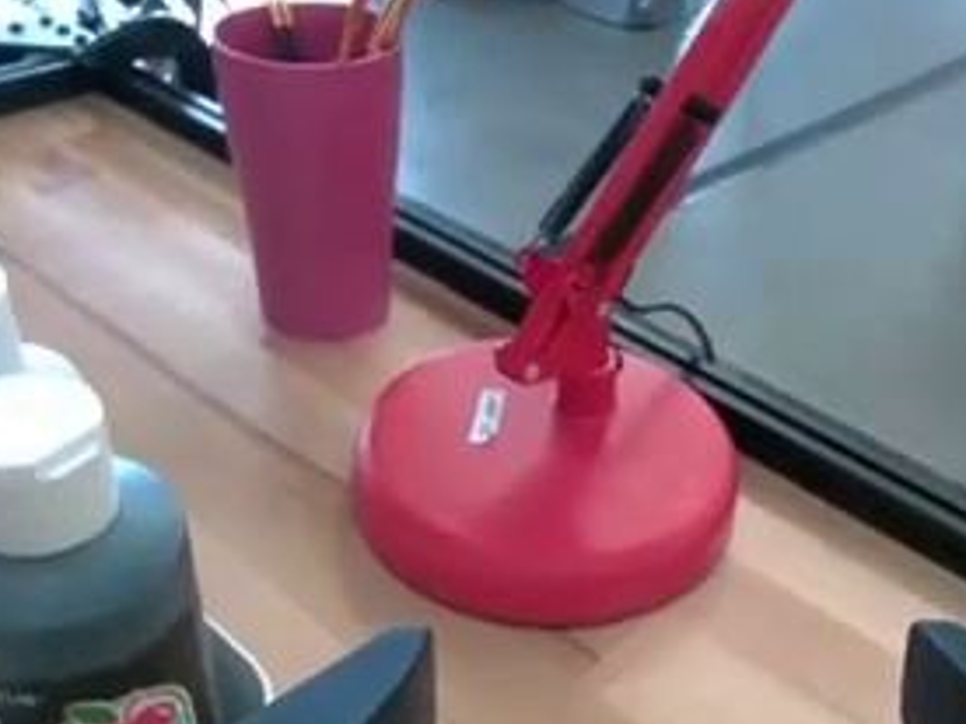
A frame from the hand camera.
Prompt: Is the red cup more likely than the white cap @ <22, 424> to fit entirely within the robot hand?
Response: no

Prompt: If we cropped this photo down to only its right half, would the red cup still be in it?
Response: no

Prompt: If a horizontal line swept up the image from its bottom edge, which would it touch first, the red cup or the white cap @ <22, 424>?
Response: the white cap

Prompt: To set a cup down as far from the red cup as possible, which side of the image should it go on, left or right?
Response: right

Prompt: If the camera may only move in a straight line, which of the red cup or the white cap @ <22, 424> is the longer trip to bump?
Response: the red cup

